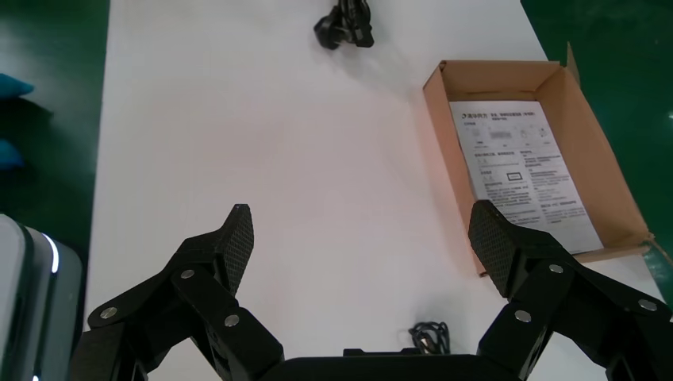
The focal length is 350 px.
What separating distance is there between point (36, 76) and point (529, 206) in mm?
1418

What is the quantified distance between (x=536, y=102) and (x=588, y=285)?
499 mm

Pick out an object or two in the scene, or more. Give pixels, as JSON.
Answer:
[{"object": "small coiled black cable", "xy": [428, 335]}]

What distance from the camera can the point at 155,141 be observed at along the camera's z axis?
357 millimetres

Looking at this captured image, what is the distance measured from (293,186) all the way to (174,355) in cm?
19.1

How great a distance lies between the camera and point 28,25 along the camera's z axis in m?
1.139

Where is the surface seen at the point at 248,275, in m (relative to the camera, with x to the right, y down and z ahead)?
(-0.087, 0.078, 0.333)

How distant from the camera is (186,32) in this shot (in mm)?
410

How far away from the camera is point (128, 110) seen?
1.184ft

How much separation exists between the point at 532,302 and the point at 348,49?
0.443m

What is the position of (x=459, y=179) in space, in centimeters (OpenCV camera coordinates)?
(14.3, -1.7, 41.2)

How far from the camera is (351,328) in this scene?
33.8 centimetres

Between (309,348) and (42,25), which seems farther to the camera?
(42,25)

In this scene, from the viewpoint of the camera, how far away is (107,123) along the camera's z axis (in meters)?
0.351

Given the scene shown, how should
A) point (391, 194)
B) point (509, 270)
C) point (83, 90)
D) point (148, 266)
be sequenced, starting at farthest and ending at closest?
point (83, 90)
point (391, 194)
point (148, 266)
point (509, 270)

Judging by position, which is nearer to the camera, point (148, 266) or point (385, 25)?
point (148, 266)

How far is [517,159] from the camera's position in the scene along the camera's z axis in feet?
1.530

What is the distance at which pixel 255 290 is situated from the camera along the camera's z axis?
0.329 meters
